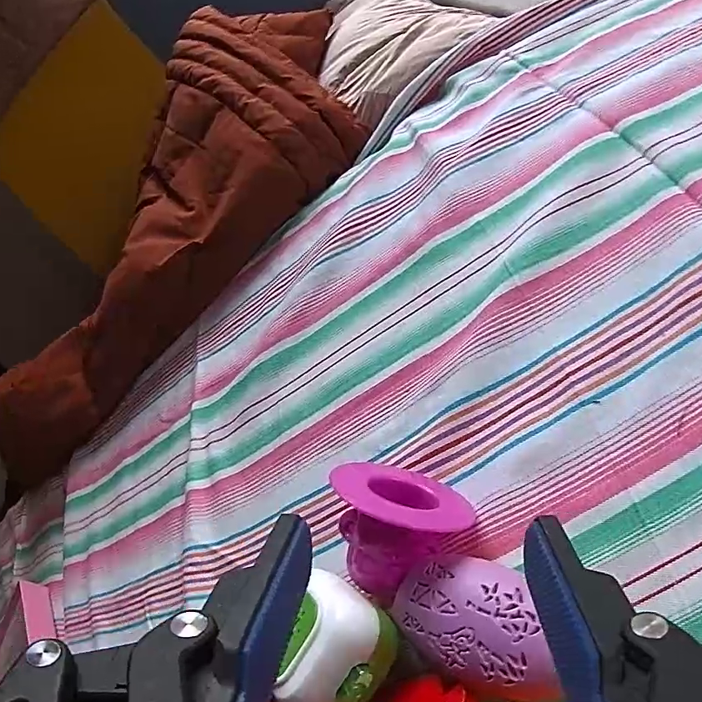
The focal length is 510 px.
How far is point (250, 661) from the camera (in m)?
0.07
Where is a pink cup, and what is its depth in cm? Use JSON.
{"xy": [400, 515], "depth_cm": 17.5}
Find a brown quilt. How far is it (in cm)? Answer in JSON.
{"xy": [248, 139], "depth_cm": 37.7}
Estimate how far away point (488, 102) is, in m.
0.33
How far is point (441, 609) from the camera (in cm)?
16.1
